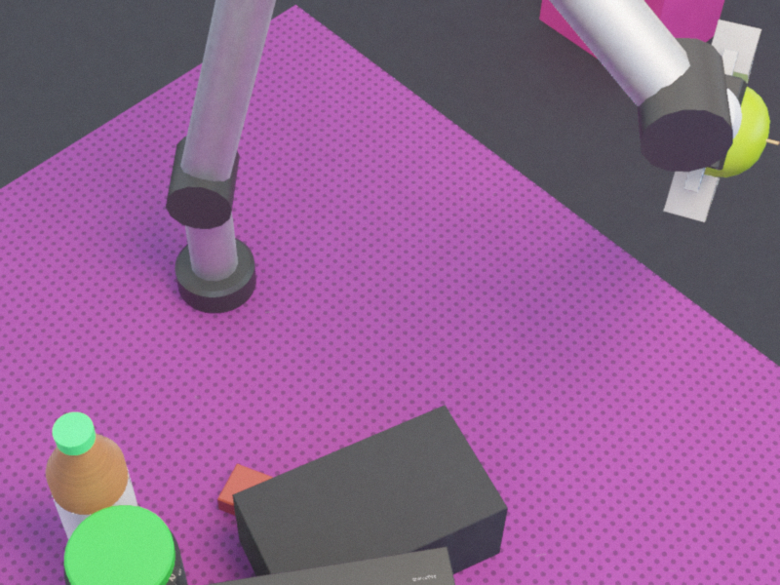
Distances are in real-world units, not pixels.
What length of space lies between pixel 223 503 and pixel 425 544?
0.198m

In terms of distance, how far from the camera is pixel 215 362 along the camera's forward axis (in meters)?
1.307

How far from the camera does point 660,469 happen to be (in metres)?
1.247

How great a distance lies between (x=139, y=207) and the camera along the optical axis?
4.651ft

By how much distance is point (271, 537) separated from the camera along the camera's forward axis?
1106 mm

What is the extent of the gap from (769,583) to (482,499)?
26.8cm

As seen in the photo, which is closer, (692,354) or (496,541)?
(496,541)

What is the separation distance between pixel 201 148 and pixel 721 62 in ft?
1.531

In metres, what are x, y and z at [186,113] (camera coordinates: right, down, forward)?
(-0.220, -0.194, 1.496)

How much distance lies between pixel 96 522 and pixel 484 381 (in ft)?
1.331

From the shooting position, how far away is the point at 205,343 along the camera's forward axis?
4.328 feet

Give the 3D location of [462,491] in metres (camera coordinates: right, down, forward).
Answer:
(0.060, 0.164, 1.134)

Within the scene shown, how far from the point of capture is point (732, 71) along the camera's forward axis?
40.71 inches

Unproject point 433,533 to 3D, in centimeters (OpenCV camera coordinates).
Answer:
(3.5, 19.4, 111.1)

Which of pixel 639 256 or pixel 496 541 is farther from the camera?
pixel 639 256

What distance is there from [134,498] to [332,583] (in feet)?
0.758

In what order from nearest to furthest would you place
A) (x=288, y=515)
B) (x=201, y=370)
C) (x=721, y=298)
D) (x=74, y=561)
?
1. (x=74, y=561)
2. (x=288, y=515)
3. (x=201, y=370)
4. (x=721, y=298)

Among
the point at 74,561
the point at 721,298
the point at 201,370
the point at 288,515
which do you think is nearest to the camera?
the point at 74,561

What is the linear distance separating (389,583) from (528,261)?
49.3 cm

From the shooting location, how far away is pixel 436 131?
1.488 m

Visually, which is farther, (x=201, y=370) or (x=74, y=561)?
(x=201, y=370)

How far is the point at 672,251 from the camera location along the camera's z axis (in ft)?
8.083

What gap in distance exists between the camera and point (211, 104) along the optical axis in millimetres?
1128
